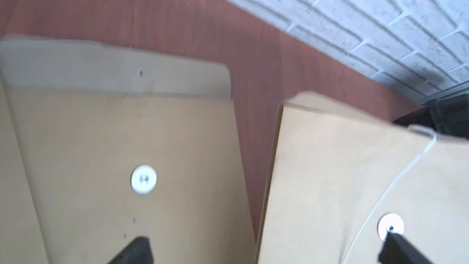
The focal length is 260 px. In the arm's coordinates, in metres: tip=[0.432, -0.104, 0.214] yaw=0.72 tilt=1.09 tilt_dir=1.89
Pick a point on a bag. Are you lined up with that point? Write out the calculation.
Bag: at (425, 198)
Going straight down, the gripper lands at: (140, 245)
Offset right in the picture ≈ 0.170 m
Offset up in the picture ≈ 0.030 m
Picture right, in the arm's axes = (cos(yaw), sin(yaw)) = (cos(0.72), sin(0.72)) = (0.752, 0.659)
Picture up, in the arm's axes = (-sin(yaw), cos(yaw)) = (-0.659, 0.752)
Move = offset right × picture right + offset up × picture up = 0.170 × (0.752, 0.659) + 0.030 × (-0.659, 0.752) = (0.108, 0.135) m
Target = tip + move = (0.432, -0.104) + (0.108, 0.135) = (0.540, 0.031) m
Distance to move = √(0.108² + 0.135²) = 0.173 m
Lined up (within 0.02 m)? 0.173 ≥ 0.02, so no
